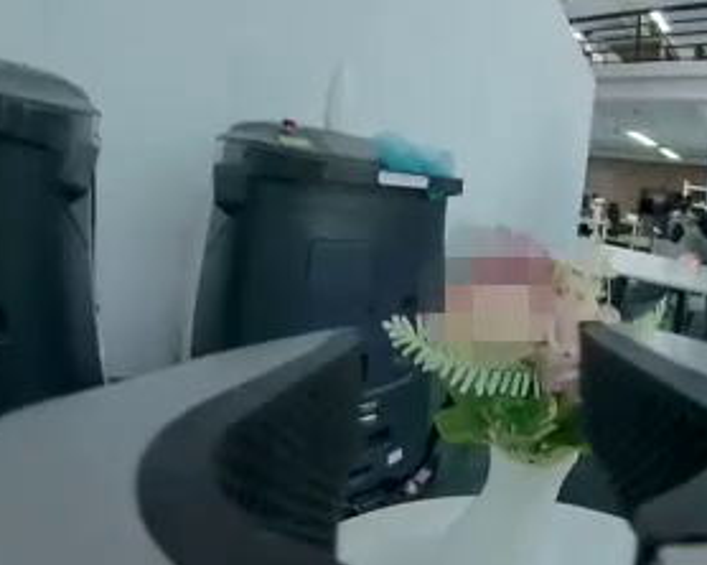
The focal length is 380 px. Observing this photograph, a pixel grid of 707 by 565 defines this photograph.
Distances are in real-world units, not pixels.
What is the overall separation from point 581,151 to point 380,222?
2657 millimetres

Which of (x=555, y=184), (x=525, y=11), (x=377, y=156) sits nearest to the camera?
(x=377, y=156)

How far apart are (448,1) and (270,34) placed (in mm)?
980

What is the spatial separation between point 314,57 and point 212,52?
0.393 m

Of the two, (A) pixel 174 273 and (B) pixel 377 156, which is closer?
(B) pixel 377 156

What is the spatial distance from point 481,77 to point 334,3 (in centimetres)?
98.0

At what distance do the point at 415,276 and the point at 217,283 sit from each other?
450mm

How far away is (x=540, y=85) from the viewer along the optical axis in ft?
6.949

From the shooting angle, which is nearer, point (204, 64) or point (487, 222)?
point (204, 64)

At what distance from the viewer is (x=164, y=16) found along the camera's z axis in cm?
104.5

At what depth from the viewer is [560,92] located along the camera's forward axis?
2271 mm

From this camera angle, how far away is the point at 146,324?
1.384 m

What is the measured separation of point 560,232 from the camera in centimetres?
275.2

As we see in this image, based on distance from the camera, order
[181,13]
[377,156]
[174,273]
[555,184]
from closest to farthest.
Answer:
[377,156]
[181,13]
[174,273]
[555,184]

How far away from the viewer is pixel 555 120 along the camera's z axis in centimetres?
231.6

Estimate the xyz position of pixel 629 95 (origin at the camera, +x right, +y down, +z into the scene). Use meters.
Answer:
(3.474, -2.208, 3.638)

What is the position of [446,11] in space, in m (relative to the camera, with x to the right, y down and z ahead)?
(0.406, -1.327, 1.550)

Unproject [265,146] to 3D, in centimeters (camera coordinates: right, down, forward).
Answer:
(-18.1, -25.6, 74.5)

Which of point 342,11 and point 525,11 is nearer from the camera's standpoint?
point 342,11

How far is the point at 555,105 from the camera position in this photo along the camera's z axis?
2.281 m

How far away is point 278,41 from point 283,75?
12.5 cm

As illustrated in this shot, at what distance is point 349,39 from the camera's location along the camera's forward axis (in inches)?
54.64

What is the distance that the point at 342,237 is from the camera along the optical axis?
0.815 meters
